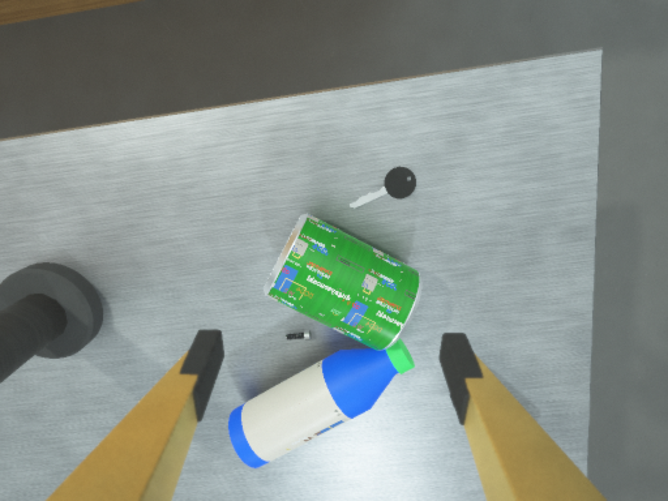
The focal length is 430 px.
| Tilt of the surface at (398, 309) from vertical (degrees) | 70 |
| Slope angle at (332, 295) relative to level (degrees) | 0 |
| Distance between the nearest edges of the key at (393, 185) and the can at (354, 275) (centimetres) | 2.6 |
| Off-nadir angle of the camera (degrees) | 17 |
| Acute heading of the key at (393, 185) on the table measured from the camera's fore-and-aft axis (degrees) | 44 |
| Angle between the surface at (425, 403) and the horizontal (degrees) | 0 |
